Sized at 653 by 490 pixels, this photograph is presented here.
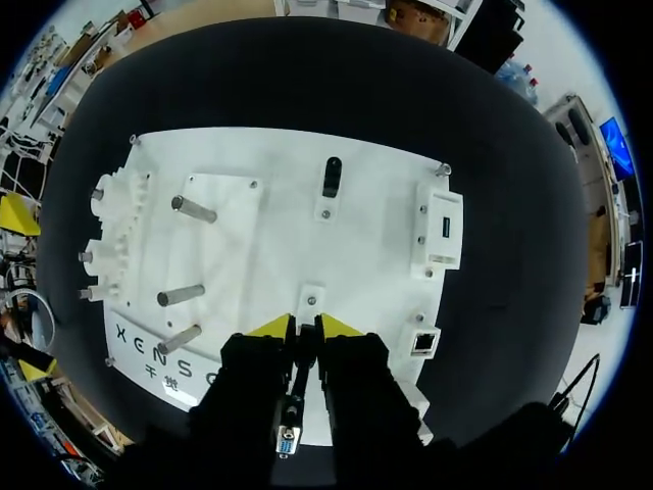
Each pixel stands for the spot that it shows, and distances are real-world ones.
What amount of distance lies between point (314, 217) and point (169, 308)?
0.127 metres

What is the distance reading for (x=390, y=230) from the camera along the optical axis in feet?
0.447

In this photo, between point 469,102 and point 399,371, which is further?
point 469,102

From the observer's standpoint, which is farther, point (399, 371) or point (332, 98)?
point (332, 98)

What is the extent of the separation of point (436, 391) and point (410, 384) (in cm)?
3.8

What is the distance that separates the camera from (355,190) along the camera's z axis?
13.9 cm

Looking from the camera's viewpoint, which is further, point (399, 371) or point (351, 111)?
point (351, 111)

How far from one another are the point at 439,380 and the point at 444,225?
5.11 inches

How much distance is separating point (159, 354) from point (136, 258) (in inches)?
3.27

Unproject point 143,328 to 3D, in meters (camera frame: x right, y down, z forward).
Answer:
(-0.147, 0.076, 0.129)

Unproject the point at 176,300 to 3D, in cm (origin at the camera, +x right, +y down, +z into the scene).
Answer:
(-7.6, 3.4, 9.7)

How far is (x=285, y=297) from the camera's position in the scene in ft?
0.436

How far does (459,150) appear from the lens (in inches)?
5.82

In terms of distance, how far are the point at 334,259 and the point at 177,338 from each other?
0.362ft

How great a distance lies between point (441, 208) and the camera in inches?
4.64

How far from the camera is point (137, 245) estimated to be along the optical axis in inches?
5.28

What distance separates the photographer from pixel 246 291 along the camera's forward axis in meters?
0.133

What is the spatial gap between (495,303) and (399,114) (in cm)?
18.5

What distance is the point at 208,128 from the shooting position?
145 millimetres

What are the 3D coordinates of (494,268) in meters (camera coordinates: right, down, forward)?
(0.155, 0.026, 0.138)

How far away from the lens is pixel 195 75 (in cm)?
15.5
